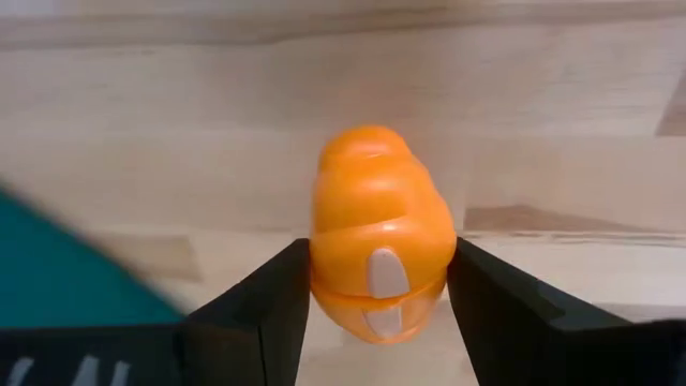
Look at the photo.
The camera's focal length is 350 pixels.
Where is the orange toy vertically relative to where my hand is pointing, in the wrist camera image? Answer: up: 15 millimetres
how far away is the orange toy from the camera in this shot Answer: 86 millimetres
Give the lateral move that would center the gripper on the orange toy. Answer: left: 3 millimetres
